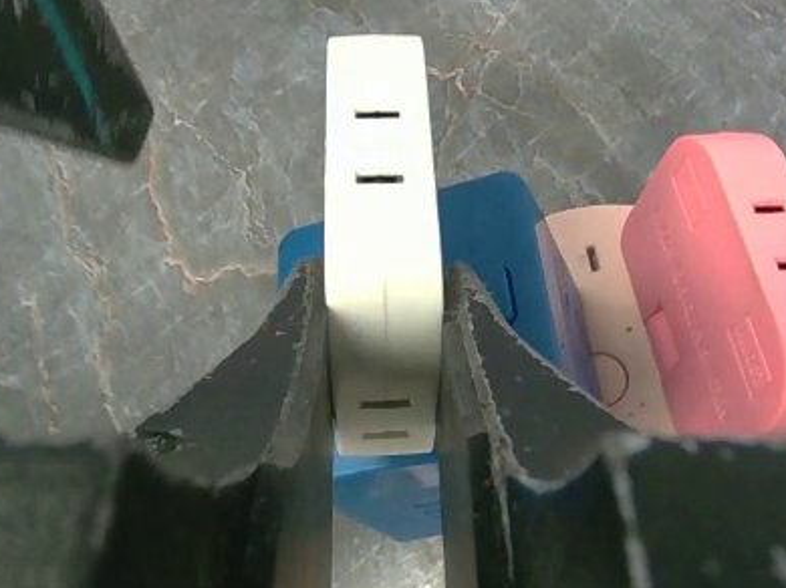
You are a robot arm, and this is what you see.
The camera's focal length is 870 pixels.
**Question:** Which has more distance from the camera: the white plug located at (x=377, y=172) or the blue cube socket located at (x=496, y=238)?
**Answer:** The blue cube socket.

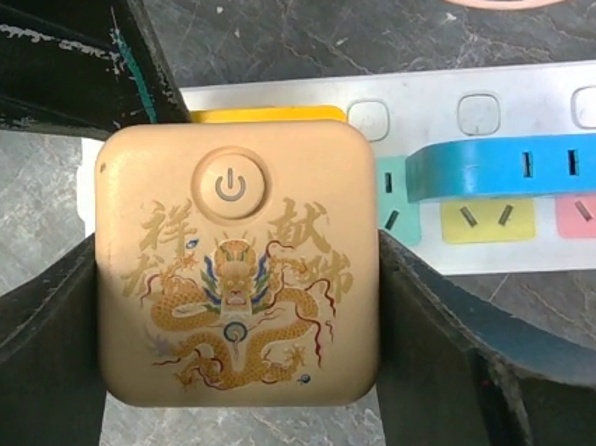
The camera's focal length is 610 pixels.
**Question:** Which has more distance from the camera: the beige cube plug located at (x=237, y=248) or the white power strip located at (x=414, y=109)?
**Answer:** The white power strip.

